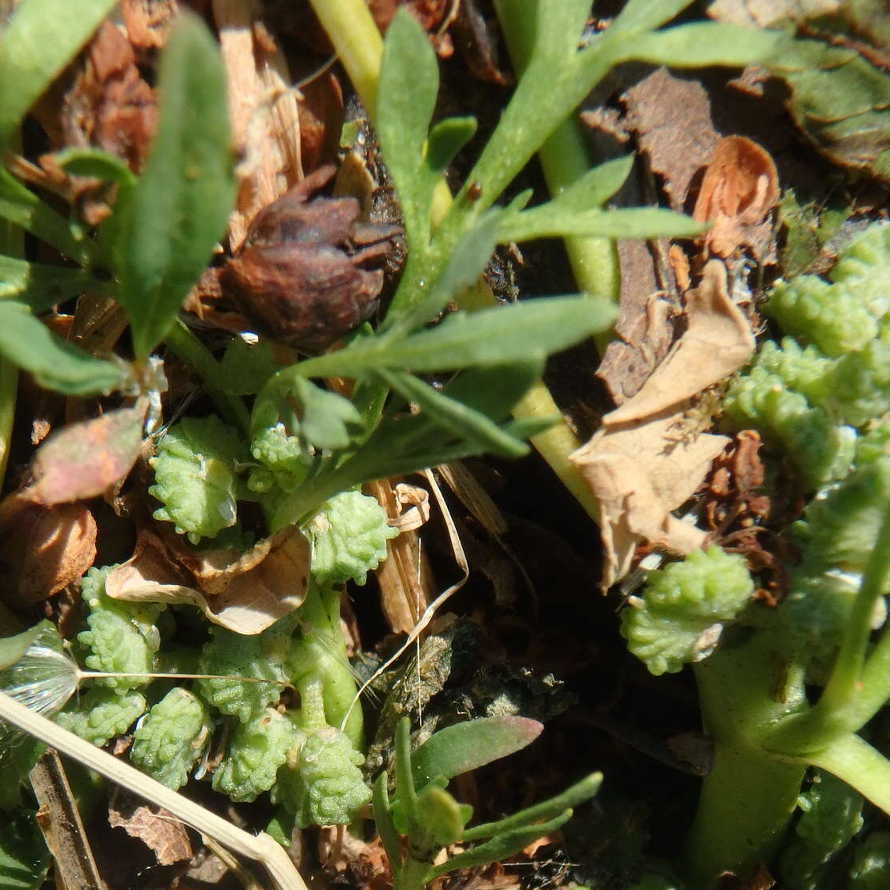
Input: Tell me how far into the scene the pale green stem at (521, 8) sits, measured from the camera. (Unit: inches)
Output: Approximately 2.9 inches.
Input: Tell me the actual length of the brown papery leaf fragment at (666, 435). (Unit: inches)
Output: Roughly 0.7 inches at its longest.
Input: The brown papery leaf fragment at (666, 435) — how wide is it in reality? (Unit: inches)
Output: Looks like 0.2 inches.
